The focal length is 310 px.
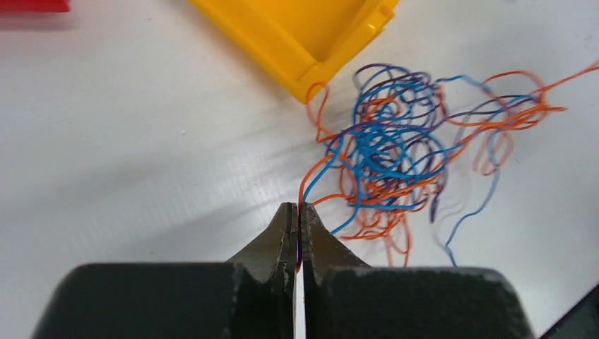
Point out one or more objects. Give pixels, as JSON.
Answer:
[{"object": "cables", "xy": [399, 148]}]

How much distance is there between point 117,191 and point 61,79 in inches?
3.13

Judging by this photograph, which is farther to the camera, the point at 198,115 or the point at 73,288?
the point at 198,115

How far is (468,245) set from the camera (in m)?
0.286

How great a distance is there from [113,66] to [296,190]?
0.503ft

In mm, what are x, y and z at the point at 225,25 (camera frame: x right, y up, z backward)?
(-49, 98, -198)

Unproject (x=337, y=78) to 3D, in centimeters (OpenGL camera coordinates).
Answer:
(3.2, 8.1, -25.9)

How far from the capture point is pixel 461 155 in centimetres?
29.4

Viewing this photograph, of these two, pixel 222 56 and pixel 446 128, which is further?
pixel 446 128

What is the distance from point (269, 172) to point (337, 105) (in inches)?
3.22

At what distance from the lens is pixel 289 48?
19.7 centimetres

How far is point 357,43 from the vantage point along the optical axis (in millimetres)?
186

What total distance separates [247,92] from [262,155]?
49 millimetres

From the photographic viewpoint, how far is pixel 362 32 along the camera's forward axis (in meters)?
0.181

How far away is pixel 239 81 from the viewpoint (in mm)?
231

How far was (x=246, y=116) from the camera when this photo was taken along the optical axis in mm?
230

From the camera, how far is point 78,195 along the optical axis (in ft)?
0.627

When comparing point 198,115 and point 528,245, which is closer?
point 198,115
